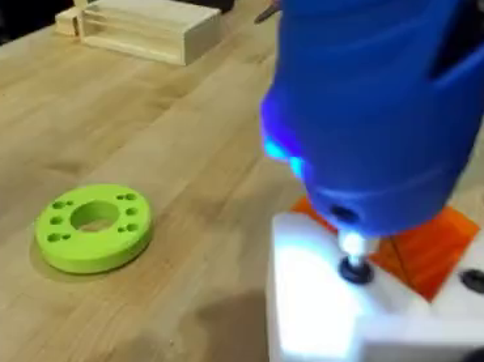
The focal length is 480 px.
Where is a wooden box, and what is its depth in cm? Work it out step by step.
Pixel: (165, 30)
Edges: (80, 14), (218, 41)
Size in the image = sqrt((218 - 80)^2 + (41 - 14)^2) = 141 px
Real size: about 21.1 cm
Distance = focal length * real size / size in the image = 480 * 21.1 / 141 = 71.8 cm
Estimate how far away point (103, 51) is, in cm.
70.0
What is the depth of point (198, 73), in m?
0.656
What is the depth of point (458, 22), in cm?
10.2
